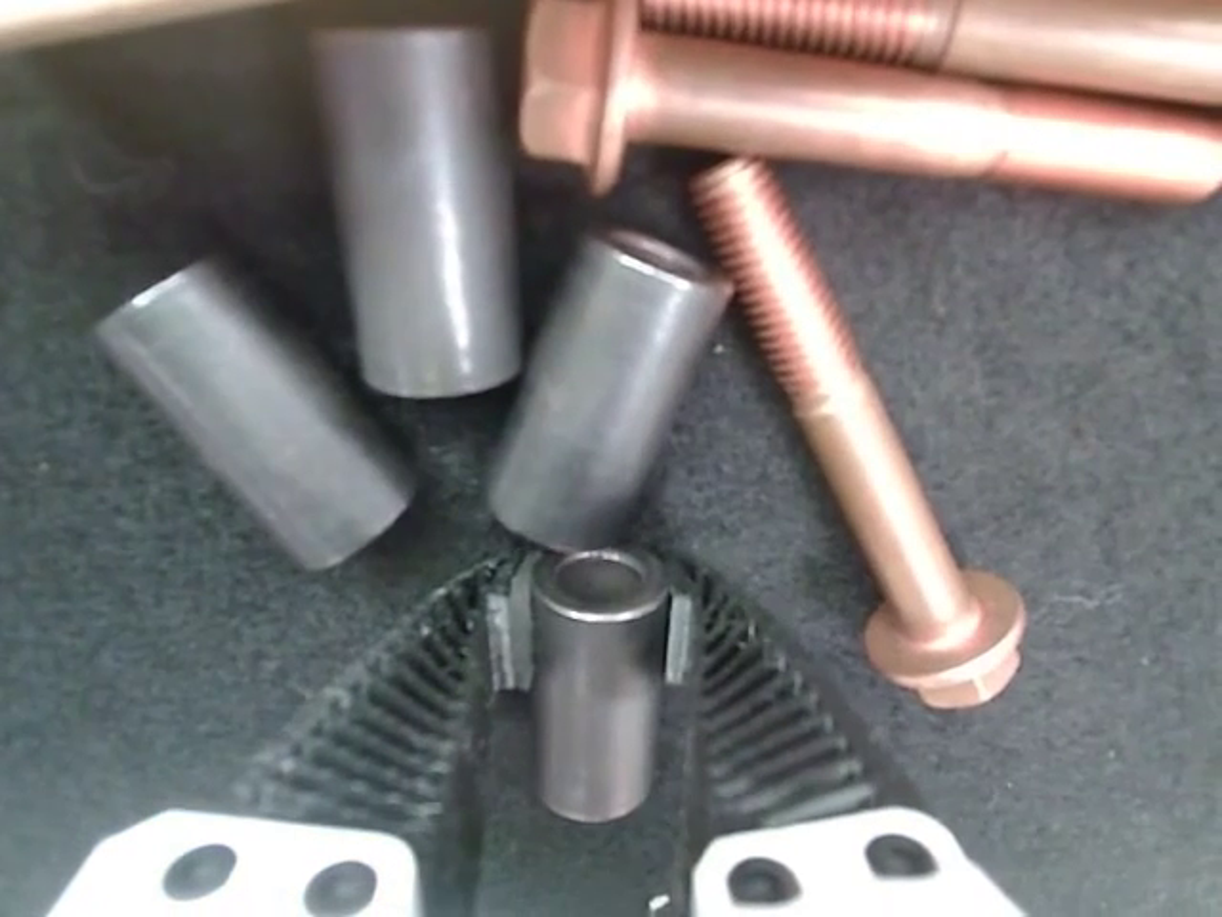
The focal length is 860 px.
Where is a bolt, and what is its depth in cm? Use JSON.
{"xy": [944, 635], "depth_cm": 13.1}
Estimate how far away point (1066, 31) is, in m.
0.09
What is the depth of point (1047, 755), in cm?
15.4
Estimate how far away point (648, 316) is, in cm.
10.6
